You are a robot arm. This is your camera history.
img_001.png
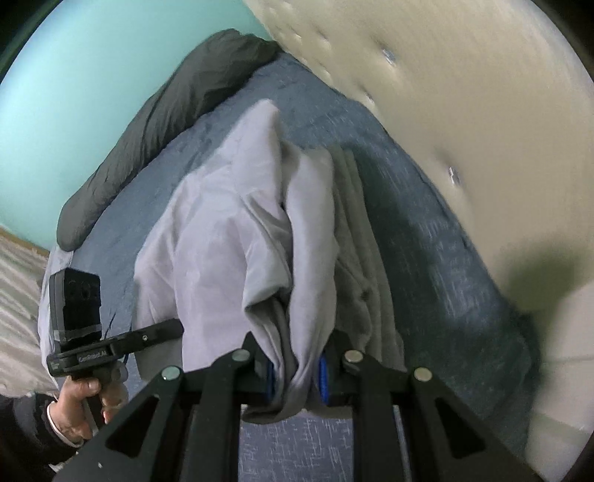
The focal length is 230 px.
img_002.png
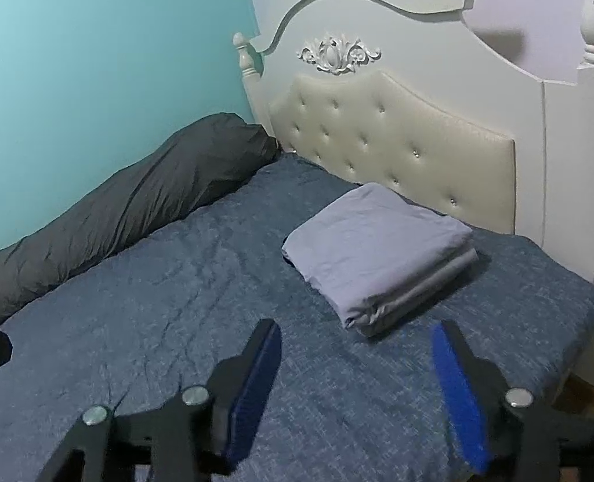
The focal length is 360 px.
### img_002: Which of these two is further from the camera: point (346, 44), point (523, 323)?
point (346, 44)

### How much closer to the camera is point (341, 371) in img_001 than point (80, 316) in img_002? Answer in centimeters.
83.8

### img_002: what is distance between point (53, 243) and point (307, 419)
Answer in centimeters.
118.7

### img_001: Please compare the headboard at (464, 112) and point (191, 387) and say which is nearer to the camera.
point (191, 387)

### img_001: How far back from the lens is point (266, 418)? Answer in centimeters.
8.5

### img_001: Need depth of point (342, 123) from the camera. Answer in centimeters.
34.4

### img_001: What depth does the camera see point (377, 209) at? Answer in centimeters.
25.7

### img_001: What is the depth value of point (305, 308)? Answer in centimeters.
9.8

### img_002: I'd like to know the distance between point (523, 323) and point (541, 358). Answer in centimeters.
7.1

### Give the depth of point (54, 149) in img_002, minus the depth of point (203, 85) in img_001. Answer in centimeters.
51.4

